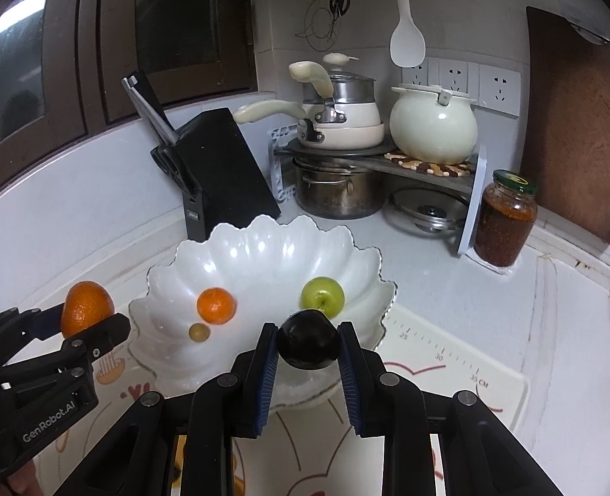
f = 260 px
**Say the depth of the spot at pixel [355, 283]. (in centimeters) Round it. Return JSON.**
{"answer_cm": 31}

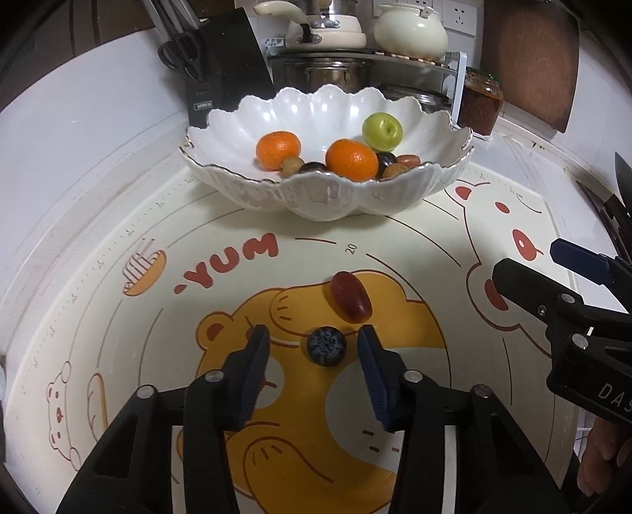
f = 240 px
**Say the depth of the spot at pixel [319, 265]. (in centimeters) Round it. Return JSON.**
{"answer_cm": 17}

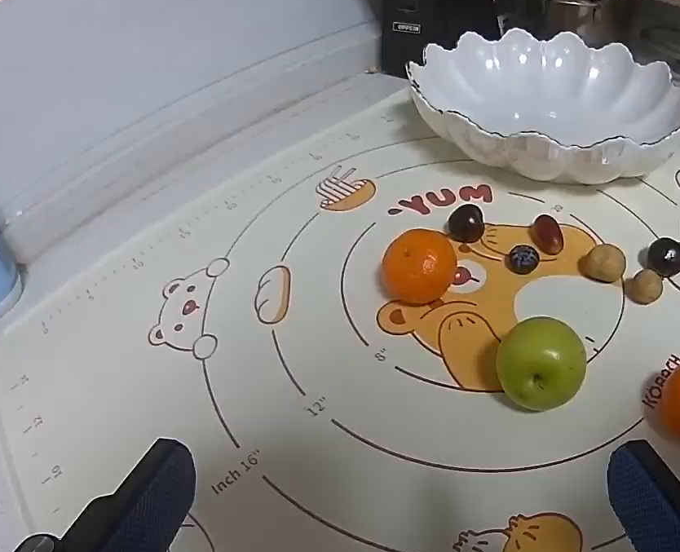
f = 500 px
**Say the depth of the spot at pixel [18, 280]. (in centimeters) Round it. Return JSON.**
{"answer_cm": 41}

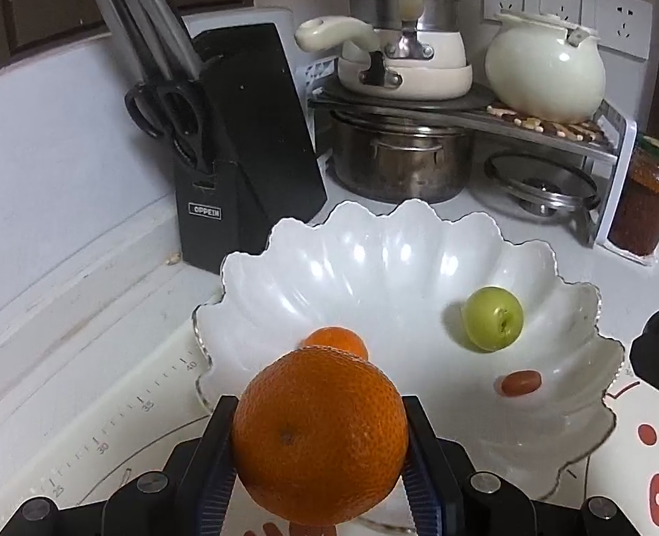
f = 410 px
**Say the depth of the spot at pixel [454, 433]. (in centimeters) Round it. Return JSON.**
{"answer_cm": 25}

